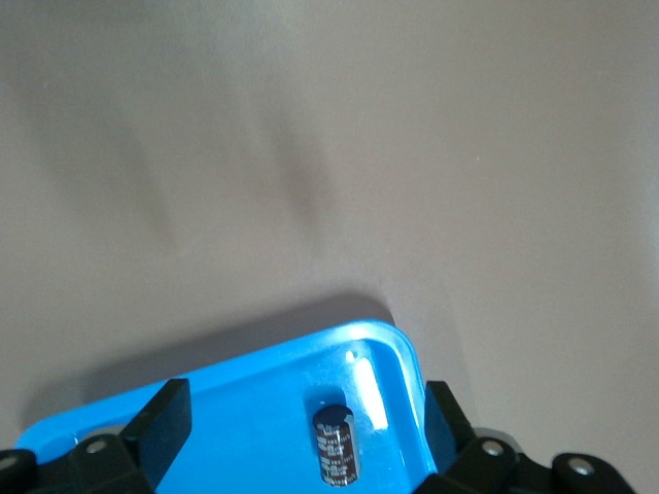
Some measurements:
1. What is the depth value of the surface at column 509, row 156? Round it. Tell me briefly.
Approximately 28 cm.
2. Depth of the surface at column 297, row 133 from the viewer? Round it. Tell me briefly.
About 26 cm from the camera.
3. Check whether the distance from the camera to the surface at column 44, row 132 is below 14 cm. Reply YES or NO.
NO
